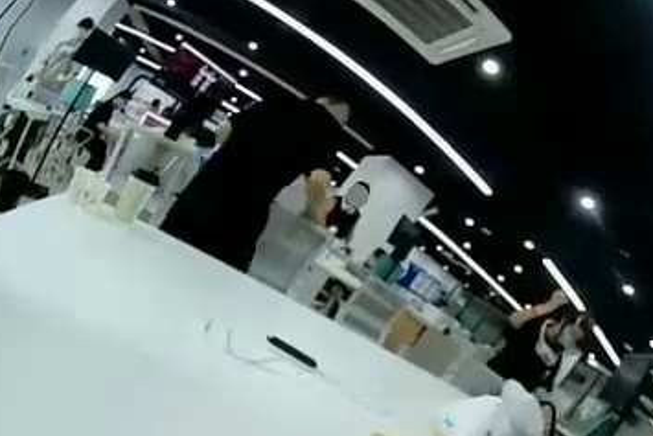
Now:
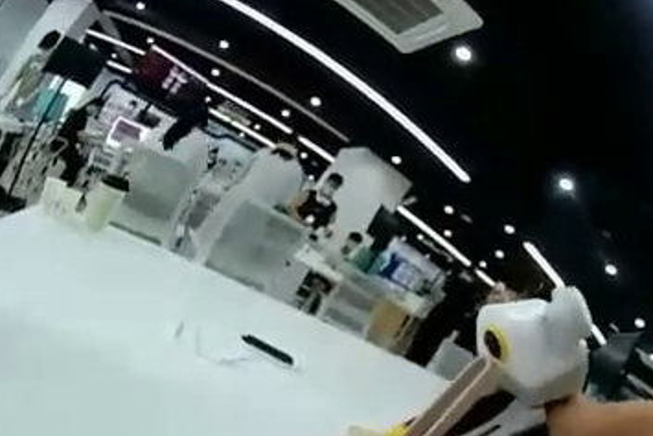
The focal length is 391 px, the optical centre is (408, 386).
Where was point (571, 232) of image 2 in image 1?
[589, 249]
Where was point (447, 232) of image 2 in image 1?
[467, 244]
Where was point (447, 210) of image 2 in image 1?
[468, 222]
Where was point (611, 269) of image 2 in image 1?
[629, 289]
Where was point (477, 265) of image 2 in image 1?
[495, 279]
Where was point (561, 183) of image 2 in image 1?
[583, 200]
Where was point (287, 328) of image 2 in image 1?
[310, 332]
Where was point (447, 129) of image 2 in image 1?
[472, 142]
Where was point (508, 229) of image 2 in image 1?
[528, 244]
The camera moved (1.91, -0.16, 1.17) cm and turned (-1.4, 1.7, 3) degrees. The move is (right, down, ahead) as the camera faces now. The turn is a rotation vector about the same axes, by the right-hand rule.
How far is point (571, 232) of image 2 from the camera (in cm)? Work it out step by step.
Match in image 1: (589, 249)
Lens distortion: too large to triangulate
Depth by eye ≈ 410.7 cm
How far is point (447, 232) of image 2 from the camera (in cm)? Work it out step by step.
Match in image 1: (467, 244)
Lens distortion: too large to triangulate
Depth by eye ≈ 518.1 cm
